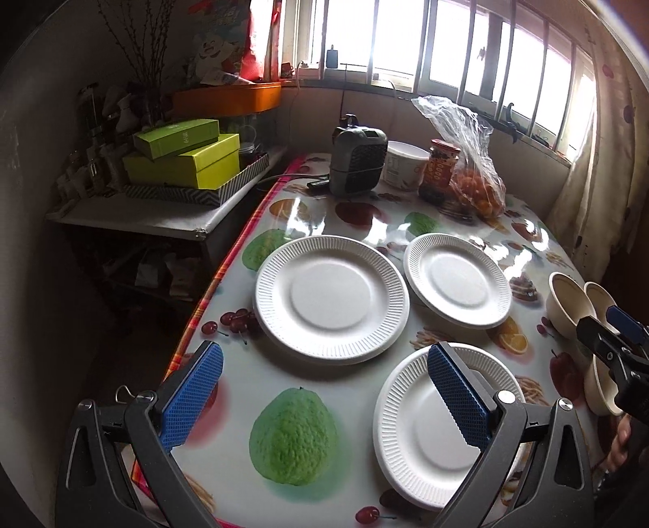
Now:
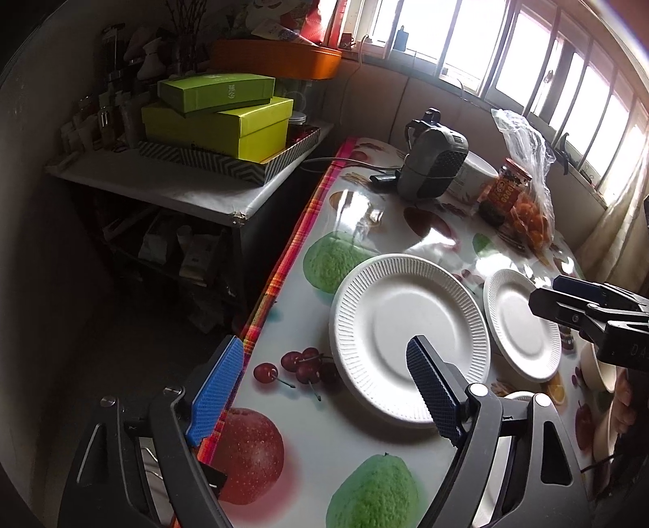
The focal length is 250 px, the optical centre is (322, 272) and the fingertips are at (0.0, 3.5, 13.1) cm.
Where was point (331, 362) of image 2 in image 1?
[255, 317]
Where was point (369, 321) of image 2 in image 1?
[287, 287]
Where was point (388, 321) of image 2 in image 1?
[304, 286]
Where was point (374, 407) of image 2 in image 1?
[289, 349]
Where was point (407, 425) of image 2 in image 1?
[320, 363]
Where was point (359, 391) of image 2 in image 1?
[276, 337]
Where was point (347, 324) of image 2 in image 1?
[266, 290]
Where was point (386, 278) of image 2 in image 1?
[304, 254]
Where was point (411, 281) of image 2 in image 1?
[328, 254]
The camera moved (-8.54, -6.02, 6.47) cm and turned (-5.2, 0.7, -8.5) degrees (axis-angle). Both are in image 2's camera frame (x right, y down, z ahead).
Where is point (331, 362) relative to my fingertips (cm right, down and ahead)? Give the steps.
Match in image 1: (255, 317)
Lens distortion: small
Corrected for the turn = (255, 317) rotated by (5.2, -0.7, 8.5) degrees = (248, 284)
Shift in x = 248 - 331 = -83 px
Pixels from centre = 248 - 322 = -74 px
Depth = (focal length · move right - pixels from centre · move ahead) / shift = (250 · (-8.54) - (-74) · 6.47) / (-83) = (-2135 - (-478.78)) / (-83) = -1656.22 / (-83) = 20.0 cm
Right of the camera ≈ 0.8 cm
Down from the camera ≈ 7.4 cm
From the fingertips = (right, down, depth) - fingertips = (0.8, 7.4, 20.0) - (0.0, 3.5, 13.1) = (0.8, 3.9, 6.9) cm
Between the fingers? no
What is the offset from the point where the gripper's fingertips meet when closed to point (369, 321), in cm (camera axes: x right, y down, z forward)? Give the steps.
Match in image 1: (287, 287)
Lens distortion: small
Corrected for the turn = (287, 287) rotated by (5.2, -0.7, 8.5) degrees = (284, 259)
Shift in x = 284 - 369 = -85 px
Pixels from centre = 284 - 322 = -38 px
Depth = (focal length · move right - pixels from centre · move ahead) / shift = (250 · (-8.54) - (-38) · 6.47) / (-85) = (-2135 - (-245.86)) / (-85) = -1889.14 / (-85) = 22.2 cm
Right of the camera = (x - centre x) · depth / focal length = (369 - 322) · 22.2 / 250 = 4.2 cm
Down from the camera = (y - centre y) · depth / focal length = (321 - 272) · 22.2 / 250 = 4.4 cm
From the fingertips = (right, down, depth) - fingertips = (4.2, 4.4, 22.2) - (0.0, 3.5, 13.1) = (4.2, 0.9, 9.1) cm
Between the fingers? no
